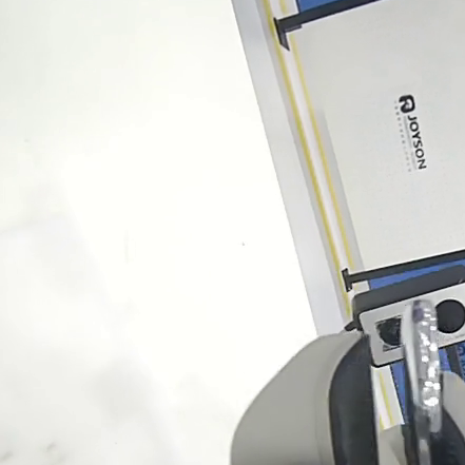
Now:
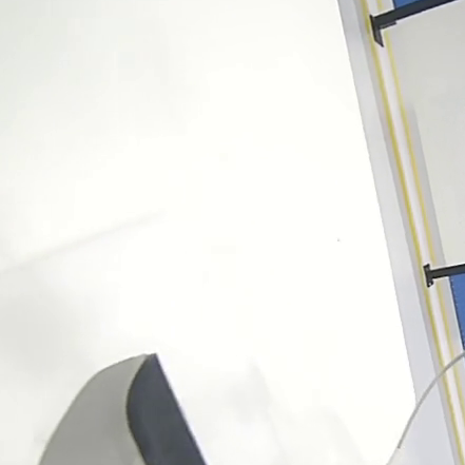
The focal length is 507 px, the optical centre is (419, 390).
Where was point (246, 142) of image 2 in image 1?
[140, 145]
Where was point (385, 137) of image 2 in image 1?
[296, 142]
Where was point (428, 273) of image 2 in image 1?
[347, 278]
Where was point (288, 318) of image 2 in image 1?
[194, 323]
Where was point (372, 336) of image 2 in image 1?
[286, 340]
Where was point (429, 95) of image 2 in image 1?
[339, 100]
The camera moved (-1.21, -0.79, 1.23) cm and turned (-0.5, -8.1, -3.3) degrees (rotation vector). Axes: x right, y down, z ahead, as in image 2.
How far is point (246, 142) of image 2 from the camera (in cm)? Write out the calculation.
In image 1: (140, 145)
Lens distortion: too large to triangulate
Depth ≈ 38.5 cm
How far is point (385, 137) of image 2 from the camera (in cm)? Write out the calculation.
In image 1: (296, 142)
Lens distortion: small
Without the rotation = (296, 142) rotated by (0.5, 8.1, 3.3) degrees = (384, 137)
Disparity in x = 384 - 385 = -1 px, too small to triangulate
Depth ≈ 266.8 cm
